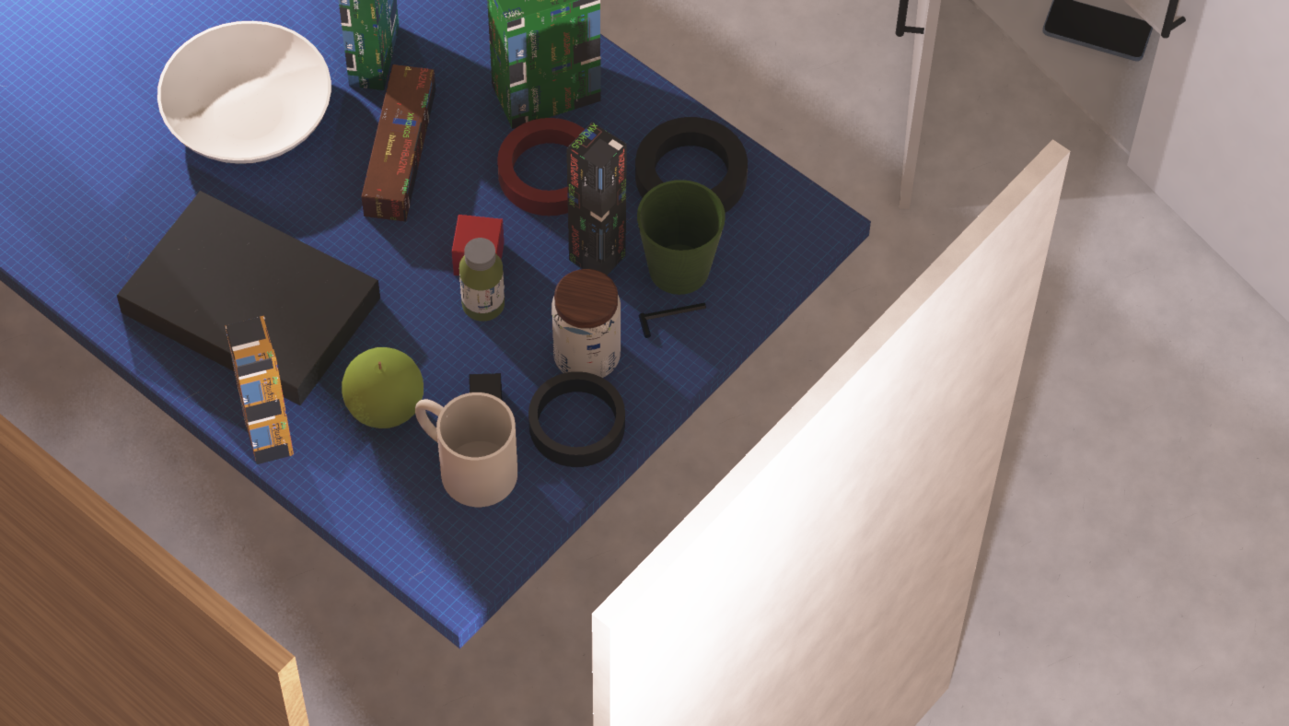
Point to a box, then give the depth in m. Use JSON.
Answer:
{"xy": [399, 143], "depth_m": 3.017}

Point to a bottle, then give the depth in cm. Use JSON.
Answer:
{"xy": [481, 280], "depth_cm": 289.1}

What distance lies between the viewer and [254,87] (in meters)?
3.093

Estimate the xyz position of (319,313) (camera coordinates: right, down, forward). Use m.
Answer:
(-0.318, -0.048, 2.913)

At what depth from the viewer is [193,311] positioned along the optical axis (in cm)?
291.2

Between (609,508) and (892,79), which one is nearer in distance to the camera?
(609,508)

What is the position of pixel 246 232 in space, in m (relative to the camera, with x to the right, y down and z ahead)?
(-0.396, -0.130, 2.961)

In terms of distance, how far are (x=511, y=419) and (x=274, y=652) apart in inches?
16.48

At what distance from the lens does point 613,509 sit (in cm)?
380.9

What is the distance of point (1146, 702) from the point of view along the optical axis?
367.6cm

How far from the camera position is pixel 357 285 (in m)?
2.930

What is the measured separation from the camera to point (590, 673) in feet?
12.101

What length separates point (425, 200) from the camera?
302.5cm

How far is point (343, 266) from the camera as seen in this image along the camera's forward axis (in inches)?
115.81

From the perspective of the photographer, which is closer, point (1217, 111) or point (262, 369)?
point (262, 369)

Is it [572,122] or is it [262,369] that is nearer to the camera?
[262,369]

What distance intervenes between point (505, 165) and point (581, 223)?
0.146 m

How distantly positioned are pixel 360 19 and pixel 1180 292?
1435 mm

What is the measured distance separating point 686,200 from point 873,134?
122.0 cm
